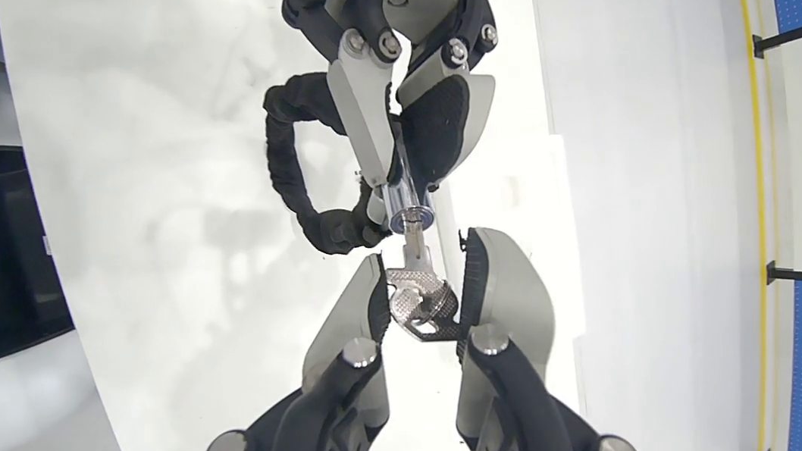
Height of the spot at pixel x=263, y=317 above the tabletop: 0.0 centimeters.
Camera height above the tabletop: 42.2 centimeters.
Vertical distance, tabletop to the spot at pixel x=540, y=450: 37.5 centimeters.
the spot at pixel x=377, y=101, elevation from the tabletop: 28.5 centimeters.
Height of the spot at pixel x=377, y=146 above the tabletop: 28.6 centimeters.
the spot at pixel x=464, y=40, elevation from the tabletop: 28.9 centimeters.
